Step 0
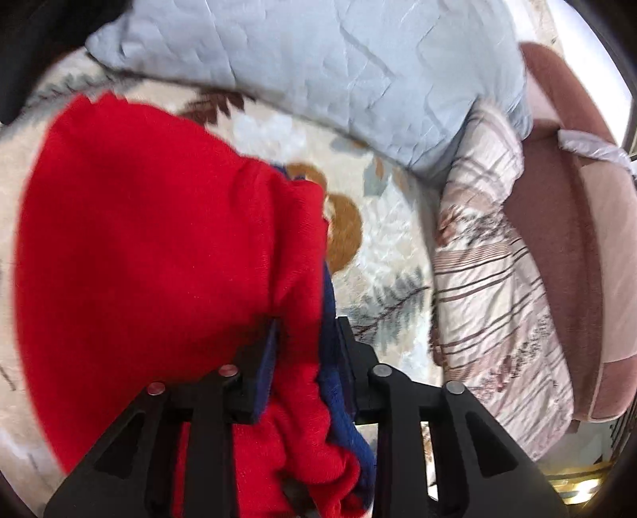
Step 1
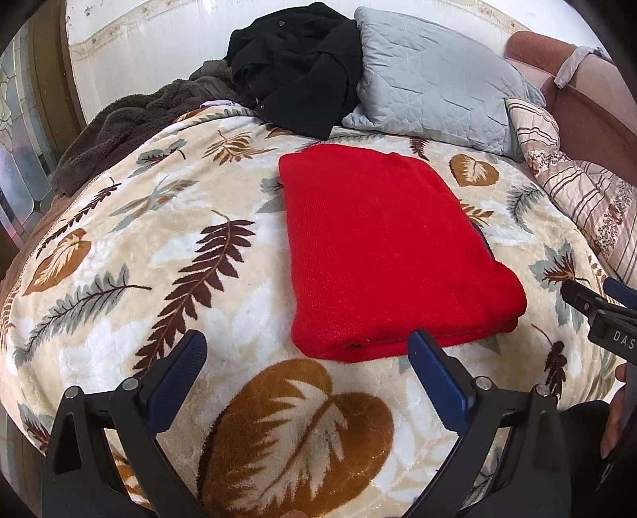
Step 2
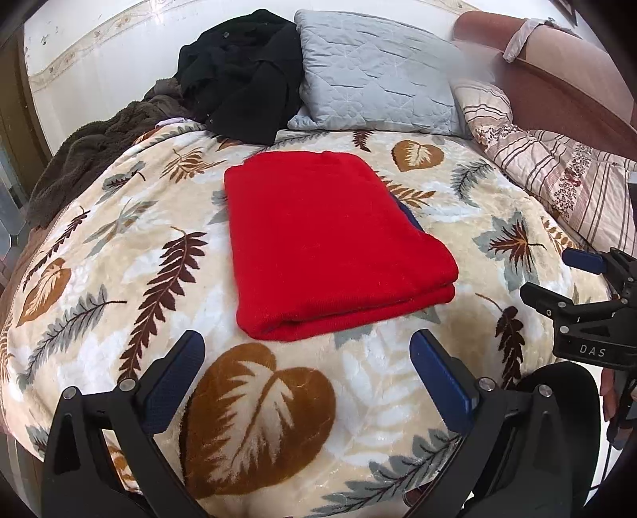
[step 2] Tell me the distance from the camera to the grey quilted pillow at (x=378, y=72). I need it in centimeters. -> 43.5
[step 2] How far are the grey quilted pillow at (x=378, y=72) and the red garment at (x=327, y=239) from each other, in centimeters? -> 51.2
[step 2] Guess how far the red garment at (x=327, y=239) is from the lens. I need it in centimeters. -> 20.0
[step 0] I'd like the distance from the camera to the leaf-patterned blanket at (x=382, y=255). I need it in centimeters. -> 25.5
